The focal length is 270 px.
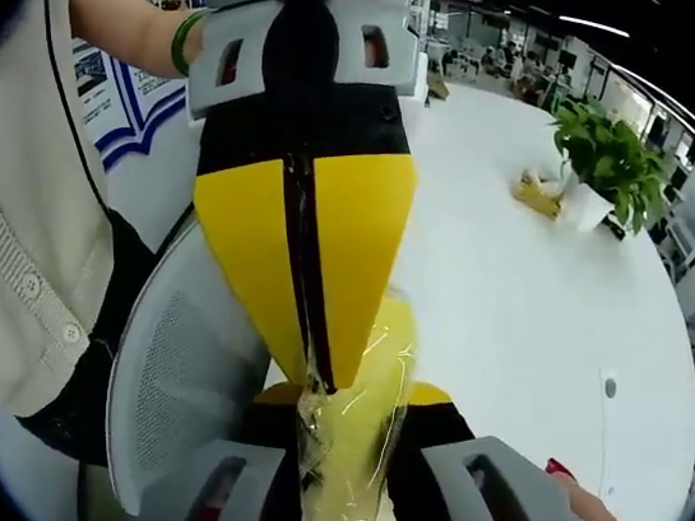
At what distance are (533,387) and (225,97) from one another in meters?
0.469

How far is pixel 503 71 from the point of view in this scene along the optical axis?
3871mm

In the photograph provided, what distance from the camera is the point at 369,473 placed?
70 mm

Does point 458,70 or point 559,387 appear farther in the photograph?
point 458,70

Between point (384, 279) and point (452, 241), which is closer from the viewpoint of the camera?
point (384, 279)

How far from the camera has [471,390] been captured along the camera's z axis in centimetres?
31.6

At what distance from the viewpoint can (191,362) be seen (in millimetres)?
283

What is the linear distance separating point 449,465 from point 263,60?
0.122m

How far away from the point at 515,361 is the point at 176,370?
475 mm

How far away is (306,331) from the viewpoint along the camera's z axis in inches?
2.59

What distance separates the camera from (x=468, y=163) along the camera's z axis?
2.202 ft

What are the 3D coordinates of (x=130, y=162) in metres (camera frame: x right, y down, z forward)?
(-1.200, -0.540, 1.052)

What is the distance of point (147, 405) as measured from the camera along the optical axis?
0.675 feet

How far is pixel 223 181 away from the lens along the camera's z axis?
0.207 feet

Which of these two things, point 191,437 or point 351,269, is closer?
point 351,269

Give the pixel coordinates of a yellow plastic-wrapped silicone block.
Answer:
(353, 469)

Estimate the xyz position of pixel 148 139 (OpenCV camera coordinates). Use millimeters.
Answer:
(-1162, -703, 1131)

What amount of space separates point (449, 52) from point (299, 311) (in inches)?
237.53
